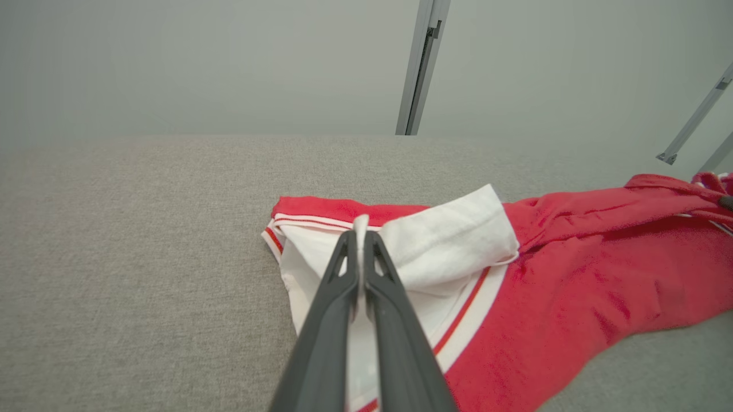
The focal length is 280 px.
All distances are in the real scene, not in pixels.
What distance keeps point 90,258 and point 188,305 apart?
0.087 m

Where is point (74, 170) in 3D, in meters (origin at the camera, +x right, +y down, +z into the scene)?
(-0.295, -0.049, 0.271)

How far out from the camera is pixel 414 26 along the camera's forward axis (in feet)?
1.913

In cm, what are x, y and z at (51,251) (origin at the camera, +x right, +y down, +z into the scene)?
(-22.0, 2.3, 18.5)

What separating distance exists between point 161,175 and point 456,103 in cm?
66.7

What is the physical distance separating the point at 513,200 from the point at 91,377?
34.2cm

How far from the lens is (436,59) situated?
25.08 inches

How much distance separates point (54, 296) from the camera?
0.159 metres

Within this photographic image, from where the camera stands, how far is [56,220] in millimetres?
210

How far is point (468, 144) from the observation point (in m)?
0.406

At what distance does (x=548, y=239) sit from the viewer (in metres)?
0.216

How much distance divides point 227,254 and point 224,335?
6.1cm

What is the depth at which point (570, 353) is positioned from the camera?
16.1 cm

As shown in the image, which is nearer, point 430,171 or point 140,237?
point 140,237

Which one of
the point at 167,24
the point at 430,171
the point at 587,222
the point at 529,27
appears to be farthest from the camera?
the point at 529,27

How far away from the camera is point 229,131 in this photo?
623 millimetres

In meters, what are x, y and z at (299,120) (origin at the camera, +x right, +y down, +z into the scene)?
(-0.154, -0.224, 0.644)

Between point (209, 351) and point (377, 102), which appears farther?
point (377, 102)

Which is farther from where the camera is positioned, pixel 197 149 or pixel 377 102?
pixel 377 102

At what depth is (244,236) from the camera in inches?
8.40

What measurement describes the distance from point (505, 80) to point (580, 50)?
0.692 ft

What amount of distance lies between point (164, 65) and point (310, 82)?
0.276 meters

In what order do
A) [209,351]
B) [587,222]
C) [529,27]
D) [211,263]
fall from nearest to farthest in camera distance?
[209,351] < [211,263] < [587,222] < [529,27]
